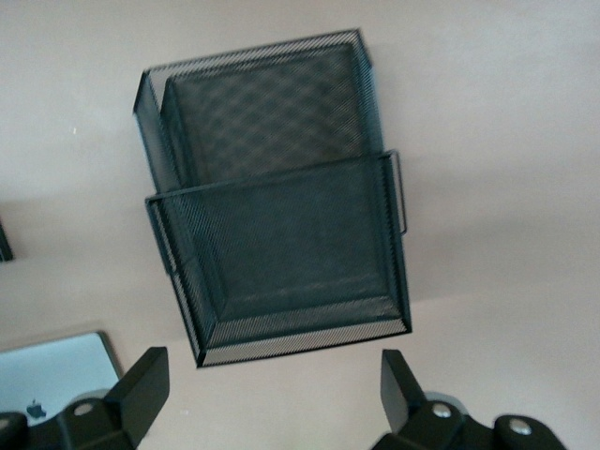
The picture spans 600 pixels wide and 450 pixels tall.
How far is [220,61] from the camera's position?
18.32 inches

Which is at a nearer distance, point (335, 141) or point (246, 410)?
point (335, 141)

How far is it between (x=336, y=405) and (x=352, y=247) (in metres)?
0.278

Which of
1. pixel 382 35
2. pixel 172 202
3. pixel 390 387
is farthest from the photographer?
pixel 382 35

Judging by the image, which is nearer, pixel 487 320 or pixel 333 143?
pixel 333 143

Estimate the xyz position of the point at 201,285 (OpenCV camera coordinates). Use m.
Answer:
(-0.127, 0.074, 0.456)

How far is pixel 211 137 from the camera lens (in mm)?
491

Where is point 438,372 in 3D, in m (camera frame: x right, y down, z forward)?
(0.222, 0.239, 0.589)

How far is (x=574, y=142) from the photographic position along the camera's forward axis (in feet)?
1.624

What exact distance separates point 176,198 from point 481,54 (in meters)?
0.424

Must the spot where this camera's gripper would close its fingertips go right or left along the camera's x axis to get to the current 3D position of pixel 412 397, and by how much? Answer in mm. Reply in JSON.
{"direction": "right", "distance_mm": 46}

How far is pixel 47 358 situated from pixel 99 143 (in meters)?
0.358

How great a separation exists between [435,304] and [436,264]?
6.5cm

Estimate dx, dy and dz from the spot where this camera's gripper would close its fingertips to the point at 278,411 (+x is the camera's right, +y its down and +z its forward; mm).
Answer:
(-28, 250, 441)

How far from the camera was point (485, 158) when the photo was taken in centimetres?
50.1

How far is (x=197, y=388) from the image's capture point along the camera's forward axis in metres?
0.593

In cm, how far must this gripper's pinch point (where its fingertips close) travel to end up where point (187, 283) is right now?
27.6

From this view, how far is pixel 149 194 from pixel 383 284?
13.98 inches

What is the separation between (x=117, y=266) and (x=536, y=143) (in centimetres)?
62.5

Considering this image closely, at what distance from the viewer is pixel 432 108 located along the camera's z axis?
483 millimetres

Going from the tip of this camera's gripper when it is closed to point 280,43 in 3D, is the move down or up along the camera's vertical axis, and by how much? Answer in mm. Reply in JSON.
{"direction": "up", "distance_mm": 266}

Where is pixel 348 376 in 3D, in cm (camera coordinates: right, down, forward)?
(7.5, 24.4, 58.9)

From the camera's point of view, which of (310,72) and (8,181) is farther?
(8,181)

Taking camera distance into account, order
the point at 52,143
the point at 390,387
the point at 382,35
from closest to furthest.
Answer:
the point at 390,387
the point at 382,35
the point at 52,143

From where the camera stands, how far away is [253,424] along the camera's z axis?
611 mm

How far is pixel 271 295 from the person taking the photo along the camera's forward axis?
54.8cm

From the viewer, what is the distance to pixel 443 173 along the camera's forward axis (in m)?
0.506
